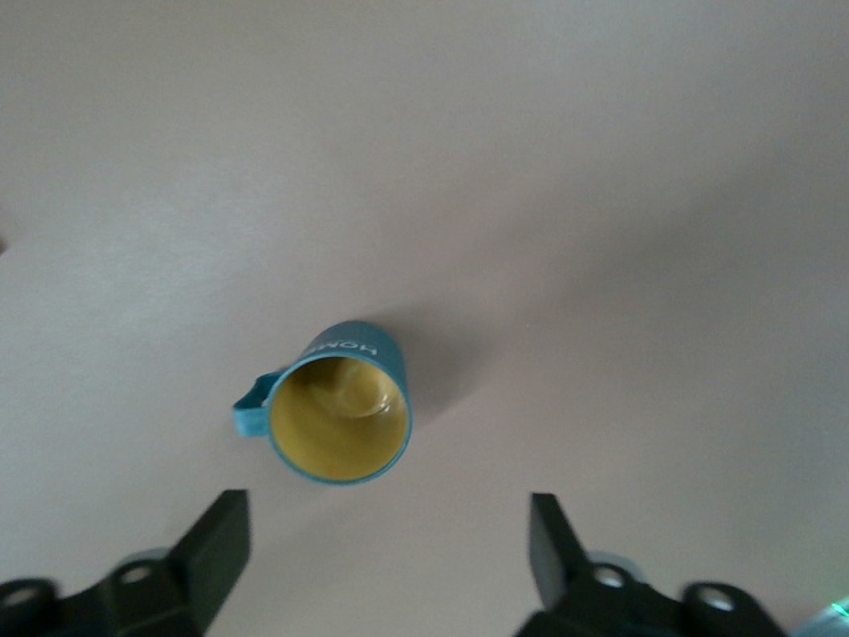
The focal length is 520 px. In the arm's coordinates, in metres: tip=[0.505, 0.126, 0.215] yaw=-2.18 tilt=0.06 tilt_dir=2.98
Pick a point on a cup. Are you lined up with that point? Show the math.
Cup: at (334, 412)
Going straight down, the gripper lands at: (400, 385)
Gap right in the picture: about -0.050 m
Gap up in the picture: about -0.044 m
Picture right, in the arm's axes = (cos(yaw), sin(yaw)) = (cos(-2.18), sin(-2.18)) = (-0.572, -0.820)
Picture up, in the arm's axes = (-sin(yaw), cos(yaw)) = (0.820, -0.572)
Move = gap right * picture right + gap up * picture up = -0.050 * (-0.572, -0.820) + (-0.044) * (0.820, -0.572) = (-0.007, 0.066) m
New position = tip + move = (0.505, 0.126) + (-0.007, 0.066) = (0.498, 0.192) m
Length of the move = sqrt((-0.007)^2 + 0.066^2) = 0.066 m
Lined up (within 0.02 m)? 0.066 >= 0.02, so no
